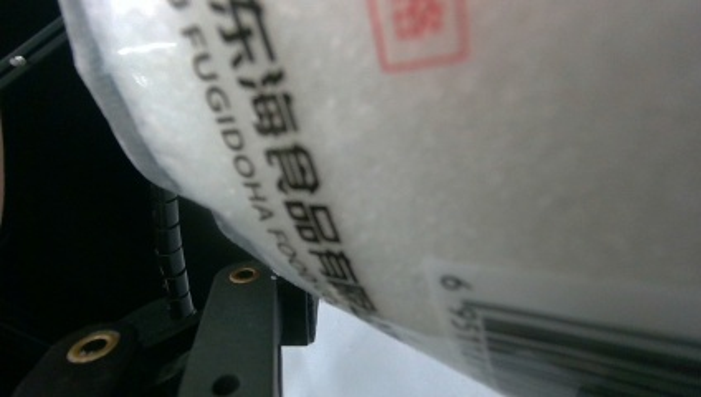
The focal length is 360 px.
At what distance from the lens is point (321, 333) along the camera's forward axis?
0.275 m

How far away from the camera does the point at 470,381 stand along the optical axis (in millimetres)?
193

